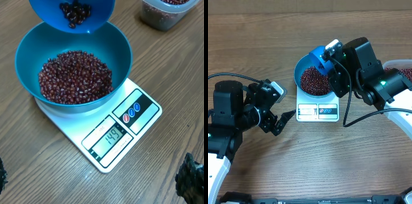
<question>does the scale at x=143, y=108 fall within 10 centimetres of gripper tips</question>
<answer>No</answer>
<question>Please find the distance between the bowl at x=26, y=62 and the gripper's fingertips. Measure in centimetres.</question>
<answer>Around 23.4 centimetres</answer>
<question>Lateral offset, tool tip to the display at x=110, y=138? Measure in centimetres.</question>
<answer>Right by 2.6 centimetres</answer>
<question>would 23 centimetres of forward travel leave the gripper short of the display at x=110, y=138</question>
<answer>No</answer>
